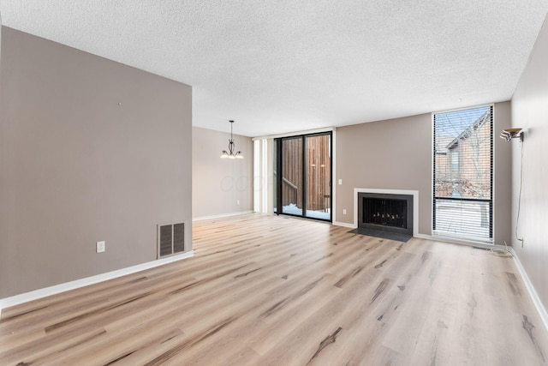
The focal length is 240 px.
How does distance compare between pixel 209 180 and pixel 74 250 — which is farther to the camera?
pixel 209 180

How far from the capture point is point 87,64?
2717 mm

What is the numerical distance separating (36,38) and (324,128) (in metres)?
5.51

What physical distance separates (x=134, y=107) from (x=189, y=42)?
3.99ft

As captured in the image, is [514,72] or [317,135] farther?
[317,135]

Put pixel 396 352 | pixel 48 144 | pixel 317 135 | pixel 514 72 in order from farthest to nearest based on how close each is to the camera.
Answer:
pixel 317 135, pixel 514 72, pixel 48 144, pixel 396 352

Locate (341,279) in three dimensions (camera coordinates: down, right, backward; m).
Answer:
(1.16, 0.80, -2.85)

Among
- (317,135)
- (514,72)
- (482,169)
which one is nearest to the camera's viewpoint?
(514,72)

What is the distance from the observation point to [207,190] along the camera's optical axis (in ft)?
22.7

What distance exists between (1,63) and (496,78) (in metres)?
5.60

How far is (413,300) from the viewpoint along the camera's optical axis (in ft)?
7.82

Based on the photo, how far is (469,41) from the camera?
235 centimetres

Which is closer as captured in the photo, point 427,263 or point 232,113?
point 427,263

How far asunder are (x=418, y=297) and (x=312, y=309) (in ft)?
3.80

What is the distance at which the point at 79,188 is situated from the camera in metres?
2.65

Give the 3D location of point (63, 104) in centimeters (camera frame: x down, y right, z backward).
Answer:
(-85, -226, -256)

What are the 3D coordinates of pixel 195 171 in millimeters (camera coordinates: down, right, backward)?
(-308, -2169, -6609)

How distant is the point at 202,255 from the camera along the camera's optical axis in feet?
12.1

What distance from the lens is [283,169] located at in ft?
25.3

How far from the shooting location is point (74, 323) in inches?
78.7

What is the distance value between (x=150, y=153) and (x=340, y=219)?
4.70m

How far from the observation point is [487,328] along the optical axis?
6.35 ft

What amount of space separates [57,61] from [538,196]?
5.02 m
